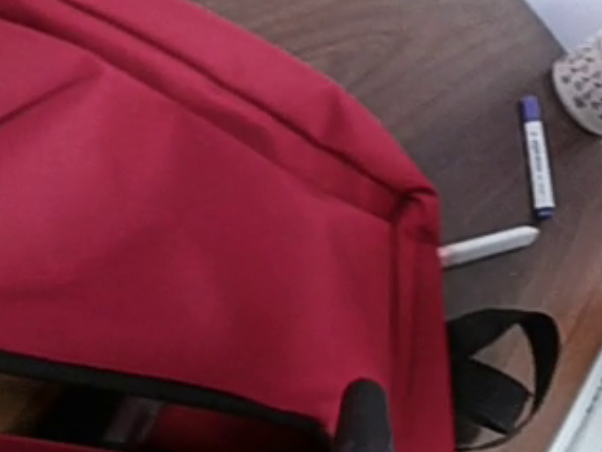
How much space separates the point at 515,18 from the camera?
59.0 centimetres

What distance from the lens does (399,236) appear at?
0.314m

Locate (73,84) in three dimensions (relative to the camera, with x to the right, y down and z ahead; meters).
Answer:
(-0.089, -0.056, 0.237)

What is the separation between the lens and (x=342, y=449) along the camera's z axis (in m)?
0.119

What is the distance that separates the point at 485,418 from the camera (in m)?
0.292

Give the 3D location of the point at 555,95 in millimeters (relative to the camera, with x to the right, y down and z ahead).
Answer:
(235, -126, 558)

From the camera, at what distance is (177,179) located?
0.823ft

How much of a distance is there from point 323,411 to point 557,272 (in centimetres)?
28.7

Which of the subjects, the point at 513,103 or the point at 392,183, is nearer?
the point at 392,183

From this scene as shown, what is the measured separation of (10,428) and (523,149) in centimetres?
42.6

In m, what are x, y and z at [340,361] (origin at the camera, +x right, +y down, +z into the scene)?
(0.015, 0.051, 0.239)

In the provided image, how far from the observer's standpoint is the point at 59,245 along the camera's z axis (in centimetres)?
20.8

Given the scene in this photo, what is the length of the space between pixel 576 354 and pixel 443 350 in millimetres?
174

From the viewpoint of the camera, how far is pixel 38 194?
211 millimetres

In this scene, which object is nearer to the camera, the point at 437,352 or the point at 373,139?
the point at 437,352

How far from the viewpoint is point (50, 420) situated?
7.64 inches

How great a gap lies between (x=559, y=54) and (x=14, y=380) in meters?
0.595

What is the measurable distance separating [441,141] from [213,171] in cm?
22.0

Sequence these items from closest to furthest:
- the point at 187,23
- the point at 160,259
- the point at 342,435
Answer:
1. the point at 342,435
2. the point at 160,259
3. the point at 187,23

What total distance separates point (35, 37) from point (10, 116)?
36 millimetres

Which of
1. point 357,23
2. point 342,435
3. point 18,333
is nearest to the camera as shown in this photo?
point 342,435

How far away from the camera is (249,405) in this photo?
0.179 meters

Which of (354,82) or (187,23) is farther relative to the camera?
(354,82)
